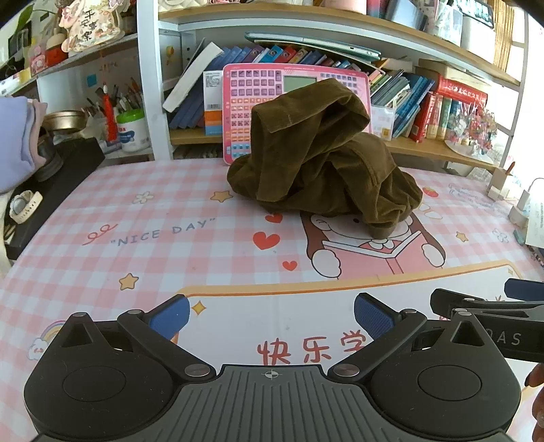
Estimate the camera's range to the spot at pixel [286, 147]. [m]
Depth: 0.265 m.

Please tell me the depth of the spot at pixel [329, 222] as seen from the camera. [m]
The depth is 0.348 m.

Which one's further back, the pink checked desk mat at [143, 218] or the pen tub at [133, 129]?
The pen tub is further.

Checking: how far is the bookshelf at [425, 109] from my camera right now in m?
0.499 m.

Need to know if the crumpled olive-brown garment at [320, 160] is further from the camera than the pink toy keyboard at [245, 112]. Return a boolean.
False

